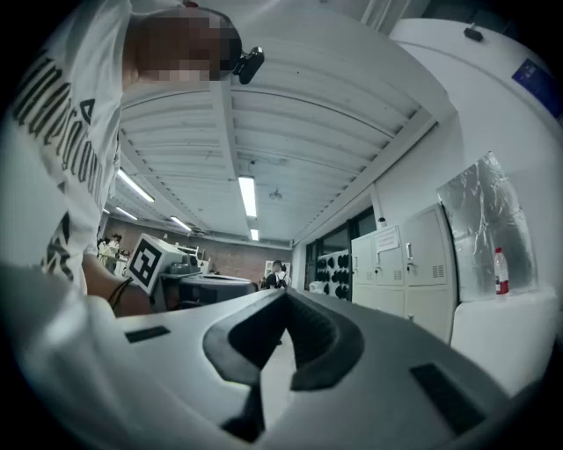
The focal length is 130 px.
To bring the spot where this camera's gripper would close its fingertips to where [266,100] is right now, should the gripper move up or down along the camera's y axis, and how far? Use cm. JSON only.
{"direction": "up", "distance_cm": 124.2}

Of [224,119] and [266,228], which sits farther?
[266,228]

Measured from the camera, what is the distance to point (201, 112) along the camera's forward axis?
108.5cm

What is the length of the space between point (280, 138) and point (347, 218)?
6.545ft

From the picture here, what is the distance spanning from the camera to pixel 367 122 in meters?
1.068

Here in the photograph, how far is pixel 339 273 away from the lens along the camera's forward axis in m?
2.671

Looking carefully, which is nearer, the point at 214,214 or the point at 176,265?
the point at 176,265

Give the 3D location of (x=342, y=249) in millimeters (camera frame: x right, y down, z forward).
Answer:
(1278, 587, 2852)

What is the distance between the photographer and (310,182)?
213.7 cm

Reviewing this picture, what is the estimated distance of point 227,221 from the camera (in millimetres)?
4146

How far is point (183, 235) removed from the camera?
482.8cm

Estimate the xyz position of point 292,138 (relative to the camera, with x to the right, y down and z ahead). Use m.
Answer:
(0.073, -1.004, 1.411)

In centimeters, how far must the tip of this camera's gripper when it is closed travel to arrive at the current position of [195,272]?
17.5

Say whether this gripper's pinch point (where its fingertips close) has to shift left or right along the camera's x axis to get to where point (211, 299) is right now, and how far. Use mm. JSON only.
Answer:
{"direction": "left", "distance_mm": 87}

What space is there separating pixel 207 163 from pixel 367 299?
2725 mm

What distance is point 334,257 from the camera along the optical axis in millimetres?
3038

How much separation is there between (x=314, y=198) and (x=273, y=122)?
5.355ft

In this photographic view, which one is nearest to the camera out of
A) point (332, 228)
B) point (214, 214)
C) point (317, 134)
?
point (317, 134)

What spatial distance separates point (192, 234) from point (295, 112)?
5.655 m

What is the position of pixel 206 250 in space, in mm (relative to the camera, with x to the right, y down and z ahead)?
(-3308, 1107, 4957)

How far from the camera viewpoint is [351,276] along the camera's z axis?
2.174 meters

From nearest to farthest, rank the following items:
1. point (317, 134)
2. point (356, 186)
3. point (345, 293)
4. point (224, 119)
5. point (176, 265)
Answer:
1. point (176, 265)
2. point (224, 119)
3. point (317, 134)
4. point (356, 186)
5. point (345, 293)

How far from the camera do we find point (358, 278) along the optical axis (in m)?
1.126

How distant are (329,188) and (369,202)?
0.712 meters

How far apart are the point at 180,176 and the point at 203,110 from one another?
5.376 ft

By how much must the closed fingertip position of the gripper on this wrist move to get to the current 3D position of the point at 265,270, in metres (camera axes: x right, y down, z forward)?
(-0.839, 1.839, 5.030)

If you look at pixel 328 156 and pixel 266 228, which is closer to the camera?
pixel 328 156
